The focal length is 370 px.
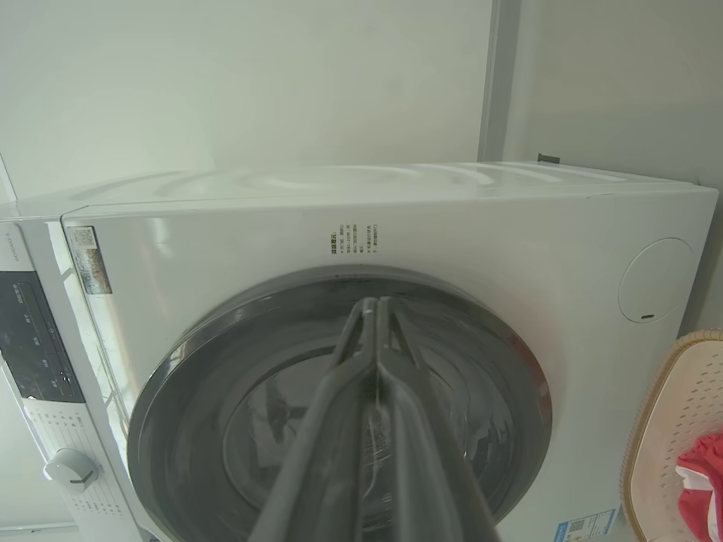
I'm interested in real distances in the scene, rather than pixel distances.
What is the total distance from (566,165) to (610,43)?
20.5cm

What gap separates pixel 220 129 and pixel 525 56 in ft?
2.360

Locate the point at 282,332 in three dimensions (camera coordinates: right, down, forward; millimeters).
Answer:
(-80, 63, 383)

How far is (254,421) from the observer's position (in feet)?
1.451

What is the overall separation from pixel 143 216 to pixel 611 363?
56.3 centimetres

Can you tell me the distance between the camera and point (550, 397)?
0.458 metres

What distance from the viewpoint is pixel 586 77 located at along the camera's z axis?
66.9 cm

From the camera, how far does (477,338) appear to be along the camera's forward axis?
39.1 centimetres

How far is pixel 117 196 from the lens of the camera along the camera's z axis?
17.46 inches

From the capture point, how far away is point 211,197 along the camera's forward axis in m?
0.396

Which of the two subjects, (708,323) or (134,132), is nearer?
(708,323)

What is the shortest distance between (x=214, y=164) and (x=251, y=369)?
648 millimetres

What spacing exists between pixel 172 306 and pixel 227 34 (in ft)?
2.246

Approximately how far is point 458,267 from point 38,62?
0.969 m

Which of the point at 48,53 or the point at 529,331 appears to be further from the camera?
the point at 48,53

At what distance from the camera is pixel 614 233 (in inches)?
15.63

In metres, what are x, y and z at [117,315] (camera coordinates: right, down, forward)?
(-0.243, 0.045, 0.385)

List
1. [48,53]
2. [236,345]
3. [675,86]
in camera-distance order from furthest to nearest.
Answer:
[48,53] → [675,86] → [236,345]

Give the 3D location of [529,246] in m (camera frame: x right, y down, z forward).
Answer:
(0.184, -0.027, 0.393)

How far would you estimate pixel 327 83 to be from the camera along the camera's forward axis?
859mm

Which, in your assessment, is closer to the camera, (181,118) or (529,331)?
(529,331)

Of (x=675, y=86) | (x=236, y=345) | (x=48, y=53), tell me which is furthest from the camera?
(x=48, y=53)

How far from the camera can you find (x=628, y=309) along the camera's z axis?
0.429 metres
